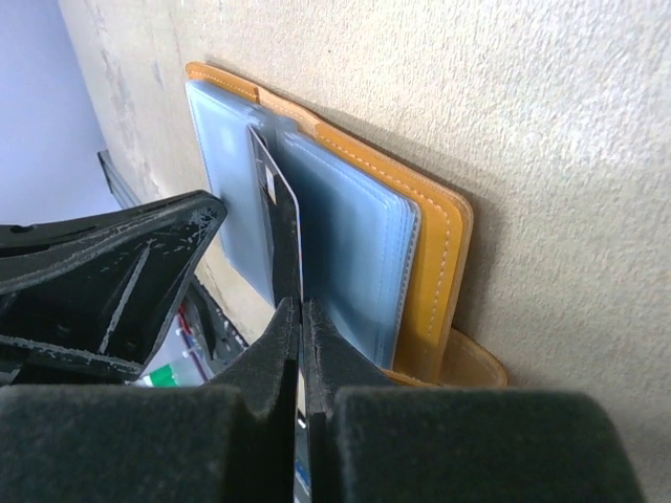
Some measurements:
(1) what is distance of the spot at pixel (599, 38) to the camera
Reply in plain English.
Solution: The spot at pixel (599, 38) is at a depth of 71 mm.
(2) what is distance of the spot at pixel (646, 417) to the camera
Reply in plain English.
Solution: The spot at pixel (646, 417) is at a depth of 88 mm.
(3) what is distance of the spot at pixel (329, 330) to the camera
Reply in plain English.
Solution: The spot at pixel (329, 330) is at a depth of 110 mm.
